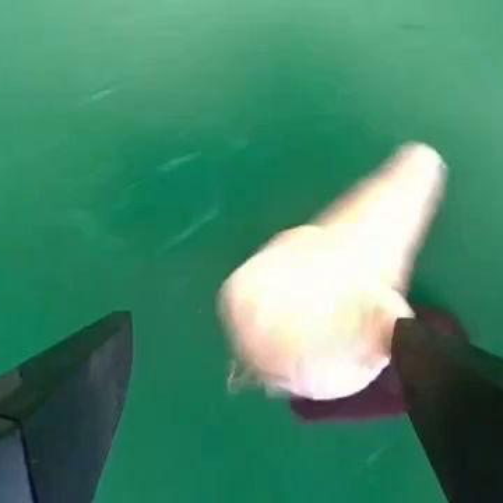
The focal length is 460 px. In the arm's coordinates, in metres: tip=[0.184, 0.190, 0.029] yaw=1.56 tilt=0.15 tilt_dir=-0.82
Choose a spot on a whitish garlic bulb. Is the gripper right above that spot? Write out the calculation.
Whitish garlic bulb: pixel (324, 310)
Going straight down, the gripper lands at: (269, 329)
Gap right in the picture ≈ 0.013 m
Gap up in the picture ≈ 0.005 m
Picture right, in the arm's axes = (cos(yaw), sin(yaw)) = (cos(1.56), sin(1.56)) = (0.011, 1.000)
Picture up, in the arm's axes = (-sin(yaw), cos(yaw)) = (-1.000, 0.011)
Move = gap right × picture right + gap up × picture up = 0.013 × (0.011, 1.000) + 0.005 × (-1.000, 0.011) = (-0.005, 0.013) m
Target = tip + move = (0.184, 0.190) + (-0.005, 0.013) = (0.179, 0.203) m
Distance to move = √((-0.005)² + 0.013²) = 0.014 m
Lined up (within 0.02 m)? 0.014 < 0.02, so yes
